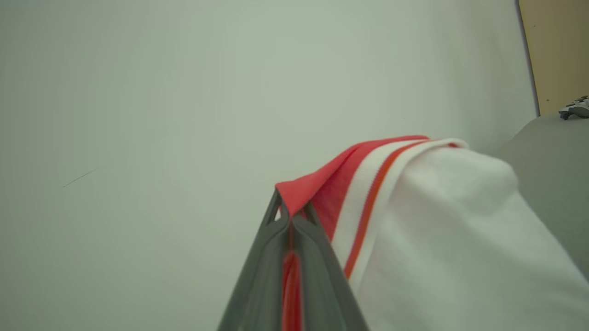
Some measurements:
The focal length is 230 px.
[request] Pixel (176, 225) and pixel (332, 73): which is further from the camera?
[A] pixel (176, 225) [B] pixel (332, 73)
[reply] B
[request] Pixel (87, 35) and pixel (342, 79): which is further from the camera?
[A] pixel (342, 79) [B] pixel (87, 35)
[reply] A
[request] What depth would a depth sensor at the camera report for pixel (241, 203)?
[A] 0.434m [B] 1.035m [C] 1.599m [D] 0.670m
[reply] D
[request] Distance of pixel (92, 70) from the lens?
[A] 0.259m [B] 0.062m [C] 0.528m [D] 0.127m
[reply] C
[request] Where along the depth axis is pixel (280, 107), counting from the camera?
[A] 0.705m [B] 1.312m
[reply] A
